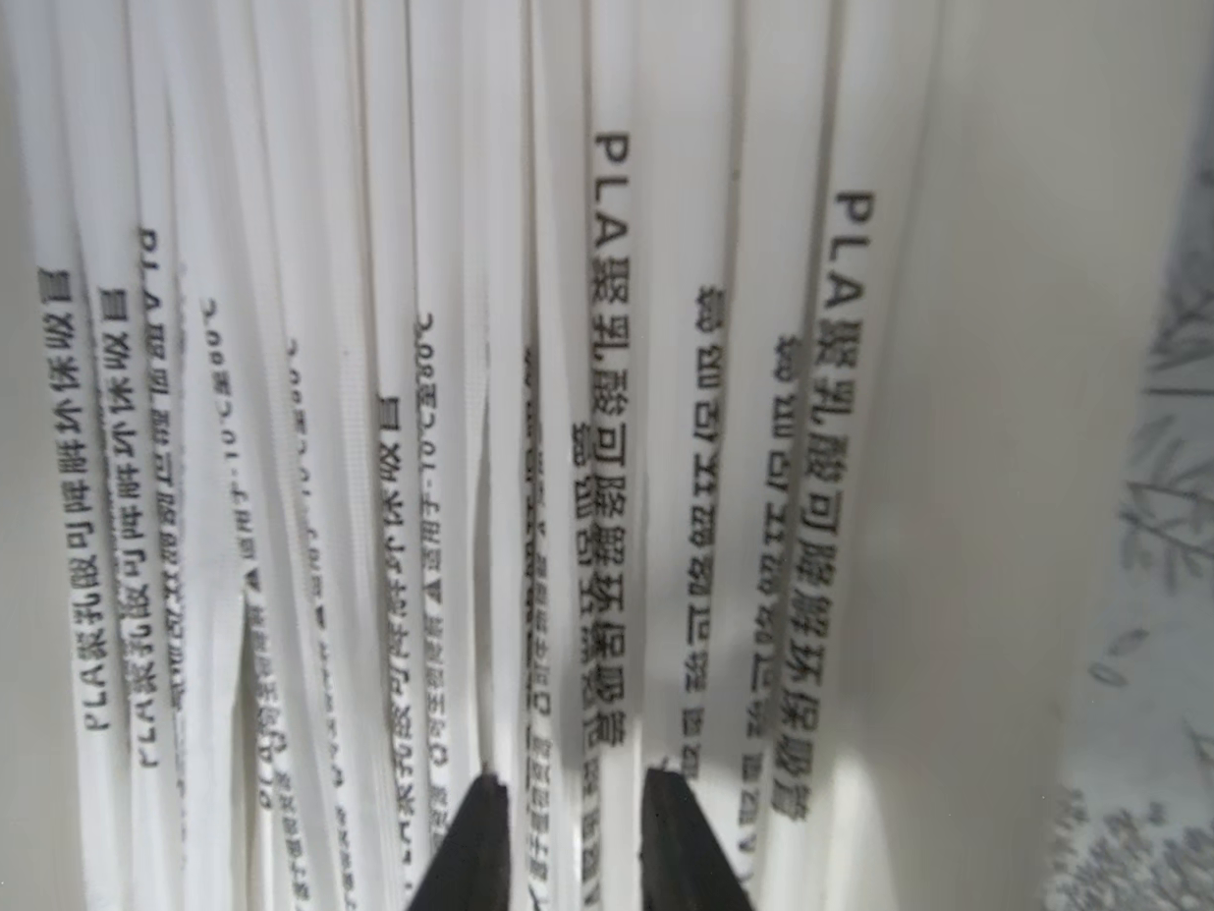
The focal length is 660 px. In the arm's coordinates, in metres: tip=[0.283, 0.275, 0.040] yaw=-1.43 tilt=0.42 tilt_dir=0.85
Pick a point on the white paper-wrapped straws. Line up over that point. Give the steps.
White paper-wrapped straws: pixel (611, 456)
Spot straight below the gripper: (608, 738)
Offset right in the image ≈ -0.001 m
Offset up in the image ≈ 0.046 m
Image right, in the arm's axes = (cos(yaw), sin(yaw)) = (cos(-1.43), sin(-1.43)) = (0.140, -0.990)
Image up, in the arm's axes = (-sin(yaw), cos(yaw)) = (0.990, 0.140)
Move = offset right × image right + offset up × image up = -0.001 × (0.140, -0.990) + 0.046 × (0.990, 0.140) = (0.045, 0.007) m
New position = tip + move = (0.283, 0.275) + (0.045, 0.007) = (0.328, 0.282) m
Distance to move = √(0.045² + 0.007²) = 0.046 m
Already lined up (within 0.02 m)? 0.046 ≥ 0.02, so no
